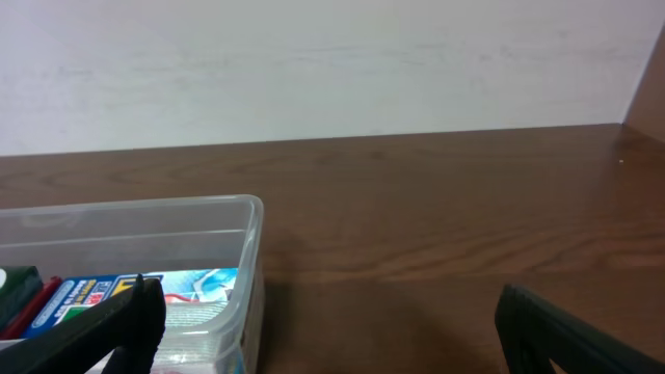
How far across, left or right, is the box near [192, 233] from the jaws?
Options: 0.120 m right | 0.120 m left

0.120 m left

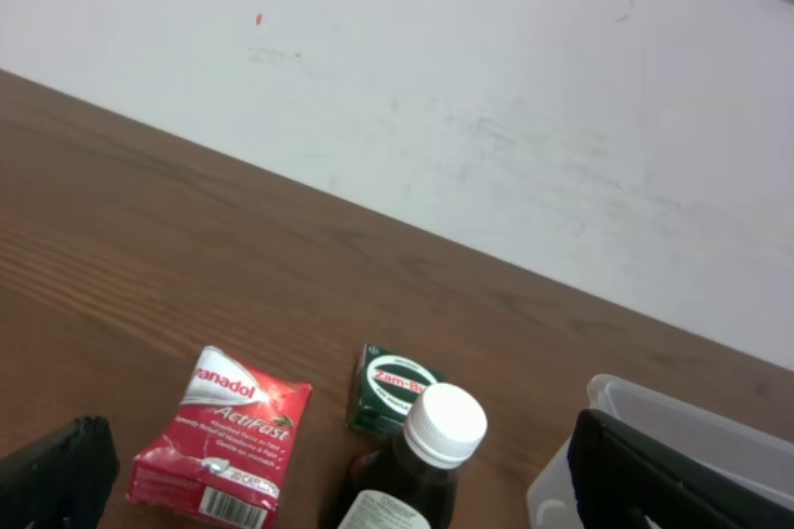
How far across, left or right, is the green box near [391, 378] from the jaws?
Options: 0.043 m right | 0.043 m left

0.043 m right

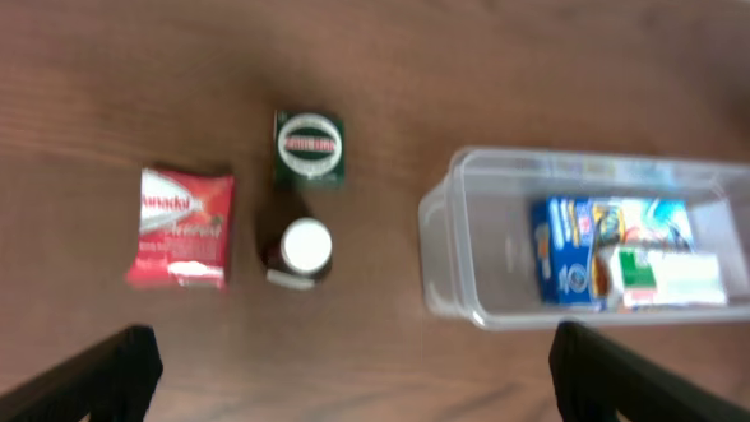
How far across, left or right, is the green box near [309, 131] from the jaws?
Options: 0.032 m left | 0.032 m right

0.032 m left

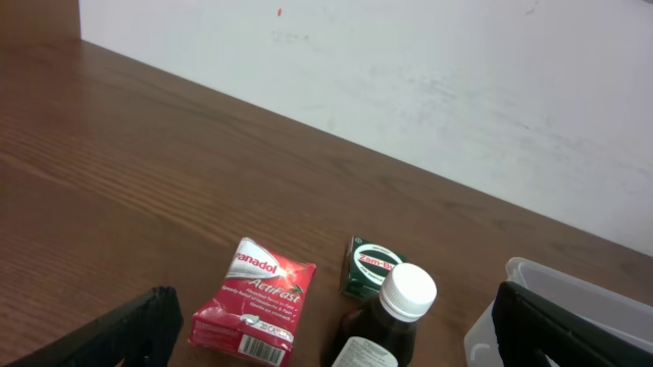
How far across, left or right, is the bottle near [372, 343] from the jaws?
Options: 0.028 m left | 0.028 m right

0.028 m right

